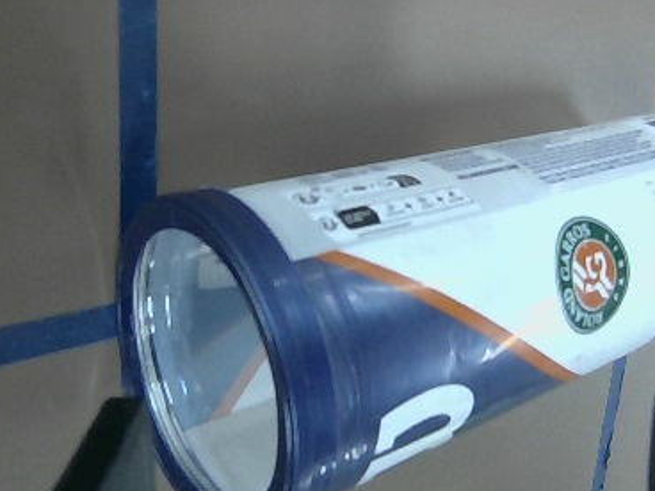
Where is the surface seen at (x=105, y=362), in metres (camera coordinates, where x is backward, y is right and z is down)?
(-0.218, -0.057, 0.030)

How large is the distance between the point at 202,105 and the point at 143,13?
2.8 cm

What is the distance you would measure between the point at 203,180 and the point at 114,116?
0.101ft

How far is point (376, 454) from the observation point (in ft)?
0.577

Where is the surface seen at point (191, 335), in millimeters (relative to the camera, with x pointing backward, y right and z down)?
(-201, -33, 21)

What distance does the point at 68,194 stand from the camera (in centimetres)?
19.7

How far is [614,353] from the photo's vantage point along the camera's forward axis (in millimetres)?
232

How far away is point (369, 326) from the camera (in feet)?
0.551

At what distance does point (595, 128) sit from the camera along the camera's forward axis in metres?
0.260

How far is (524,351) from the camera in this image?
0.649 feet

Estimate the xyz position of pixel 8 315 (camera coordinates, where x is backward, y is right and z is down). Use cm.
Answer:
(-19.7, -7.5, 1.6)

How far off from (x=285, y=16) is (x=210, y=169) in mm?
45

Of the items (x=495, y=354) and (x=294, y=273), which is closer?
(x=294, y=273)

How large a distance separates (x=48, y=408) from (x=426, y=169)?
0.112 metres

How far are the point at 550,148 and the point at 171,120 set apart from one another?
106 mm

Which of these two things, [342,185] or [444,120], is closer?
[342,185]

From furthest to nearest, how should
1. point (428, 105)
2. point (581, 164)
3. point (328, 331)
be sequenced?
point (428, 105), point (581, 164), point (328, 331)

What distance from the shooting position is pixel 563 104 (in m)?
0.304

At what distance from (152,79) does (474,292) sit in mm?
92

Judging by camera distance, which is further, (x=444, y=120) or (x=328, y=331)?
(x=444, y=120)

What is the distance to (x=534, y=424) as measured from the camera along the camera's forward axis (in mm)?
358

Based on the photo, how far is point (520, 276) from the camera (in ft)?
0.646

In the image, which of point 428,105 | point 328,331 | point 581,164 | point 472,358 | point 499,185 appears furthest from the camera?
point 428,105
